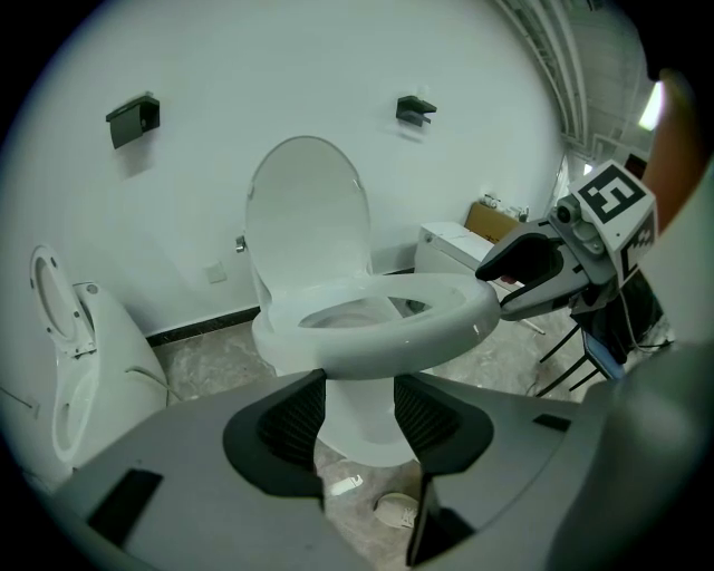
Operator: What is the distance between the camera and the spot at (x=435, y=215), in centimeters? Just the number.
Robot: 105.5
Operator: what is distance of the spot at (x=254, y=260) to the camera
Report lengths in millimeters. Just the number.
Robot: 383
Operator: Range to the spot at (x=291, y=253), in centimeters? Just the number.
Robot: 43.1
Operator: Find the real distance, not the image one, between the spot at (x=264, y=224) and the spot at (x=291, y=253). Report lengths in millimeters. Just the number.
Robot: 102
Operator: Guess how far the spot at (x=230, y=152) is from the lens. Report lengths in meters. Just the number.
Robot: 0.411
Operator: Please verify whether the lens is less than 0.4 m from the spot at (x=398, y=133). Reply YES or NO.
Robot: NO
